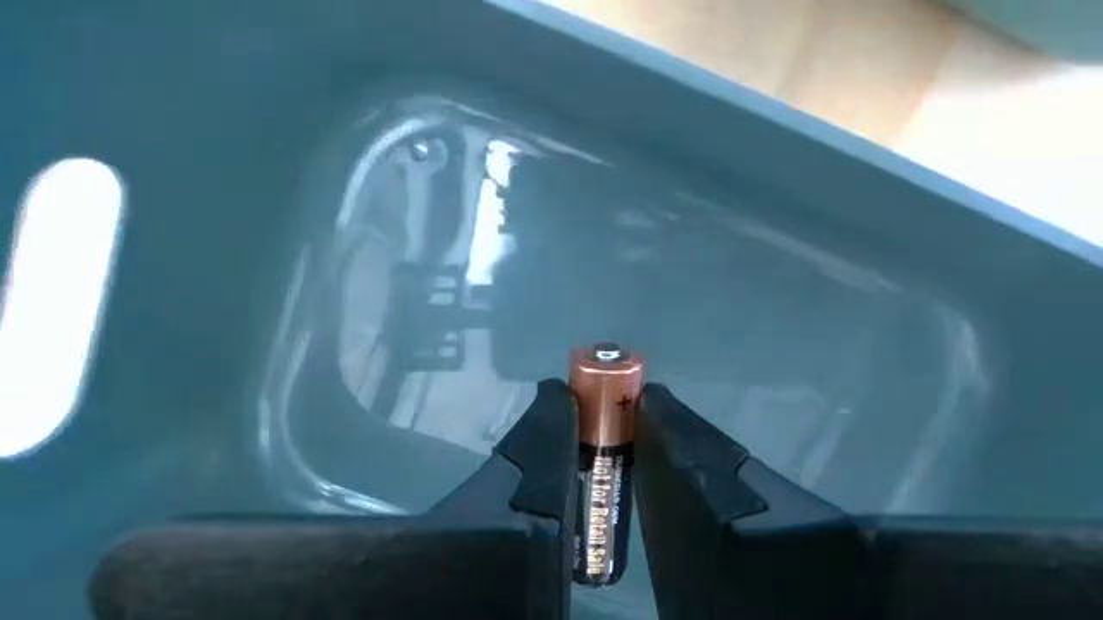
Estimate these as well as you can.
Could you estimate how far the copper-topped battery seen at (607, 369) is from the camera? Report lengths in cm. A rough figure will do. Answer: 9 centimetres
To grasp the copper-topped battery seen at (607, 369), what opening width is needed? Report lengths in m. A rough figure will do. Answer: 0.01 metres
